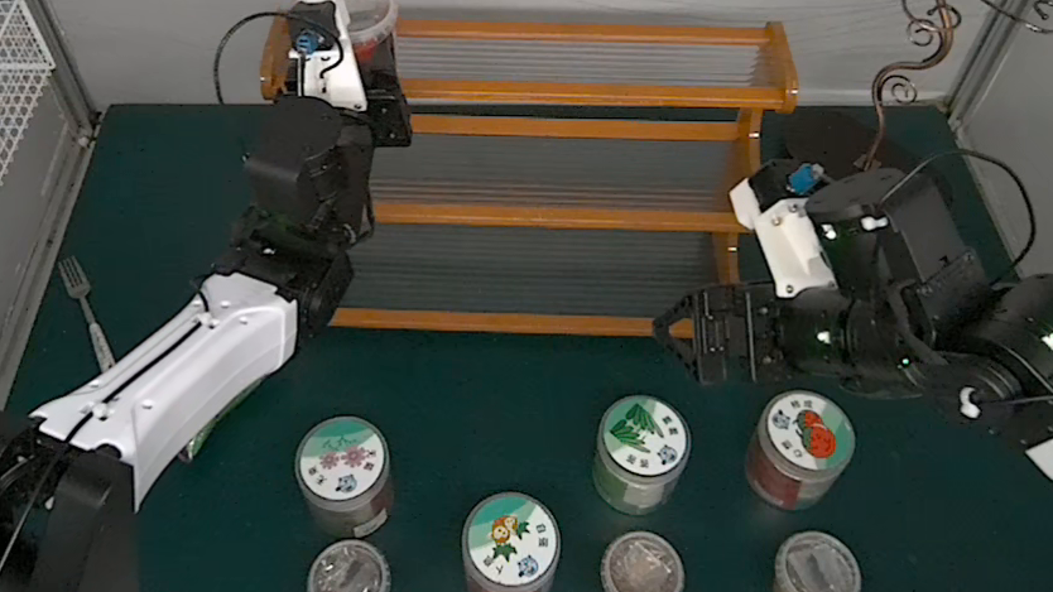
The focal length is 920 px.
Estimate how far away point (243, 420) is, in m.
0.94
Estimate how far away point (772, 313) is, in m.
0.61
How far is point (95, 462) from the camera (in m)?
0.46
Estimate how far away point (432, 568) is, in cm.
79.5
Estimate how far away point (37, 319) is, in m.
1.04
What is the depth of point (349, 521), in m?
0.85
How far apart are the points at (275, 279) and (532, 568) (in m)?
0.35
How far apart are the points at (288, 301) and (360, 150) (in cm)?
14.8
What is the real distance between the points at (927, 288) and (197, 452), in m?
0.69
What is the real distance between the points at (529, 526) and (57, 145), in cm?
82.8
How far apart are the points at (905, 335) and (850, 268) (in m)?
0.05
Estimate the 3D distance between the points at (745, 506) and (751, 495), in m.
0.01
